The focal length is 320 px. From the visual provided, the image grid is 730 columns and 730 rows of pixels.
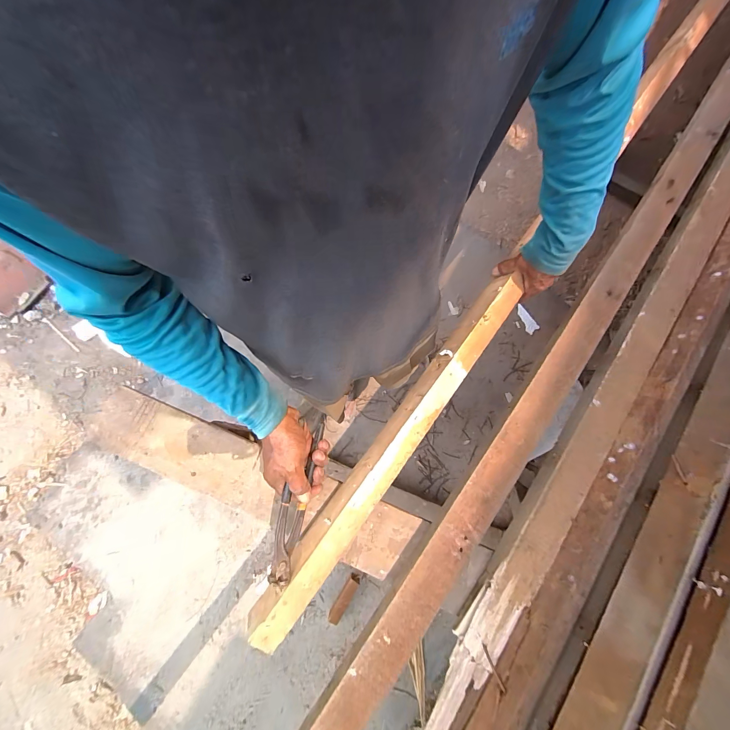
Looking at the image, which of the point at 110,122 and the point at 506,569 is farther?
the point at 506,569

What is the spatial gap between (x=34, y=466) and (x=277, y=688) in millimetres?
1260

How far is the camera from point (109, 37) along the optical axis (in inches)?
4.56

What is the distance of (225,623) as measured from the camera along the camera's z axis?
1118 millimetres

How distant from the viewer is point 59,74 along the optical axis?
0.414ft

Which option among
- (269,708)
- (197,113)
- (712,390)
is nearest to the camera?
(197,113)

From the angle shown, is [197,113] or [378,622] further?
[378,622]

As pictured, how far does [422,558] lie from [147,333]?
1.518 ft

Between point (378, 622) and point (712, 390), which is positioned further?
point (712, 390)

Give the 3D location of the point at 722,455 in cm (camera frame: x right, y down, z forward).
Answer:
(50.8, 12.9, 45.0)

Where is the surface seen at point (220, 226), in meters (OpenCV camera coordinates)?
(-0.090, -0.086, 0.196)

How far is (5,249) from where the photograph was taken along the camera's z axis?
4.617 ft

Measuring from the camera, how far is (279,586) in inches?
16.77

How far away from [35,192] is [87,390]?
1.551 m

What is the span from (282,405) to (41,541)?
1503 millimetres

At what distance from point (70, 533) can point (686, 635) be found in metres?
1.742

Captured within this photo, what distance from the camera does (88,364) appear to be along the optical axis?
136.8 cm

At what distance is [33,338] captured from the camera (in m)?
1.399

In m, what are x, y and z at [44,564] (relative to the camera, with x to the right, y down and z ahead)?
(-1.207, 0.749, 1.189)

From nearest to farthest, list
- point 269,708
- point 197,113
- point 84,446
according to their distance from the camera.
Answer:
point 197,113
point 269,708
point 84,446

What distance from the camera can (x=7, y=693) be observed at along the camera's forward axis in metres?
1.098

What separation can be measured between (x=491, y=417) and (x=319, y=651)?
3.439 feet

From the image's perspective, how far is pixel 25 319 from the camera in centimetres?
140.6
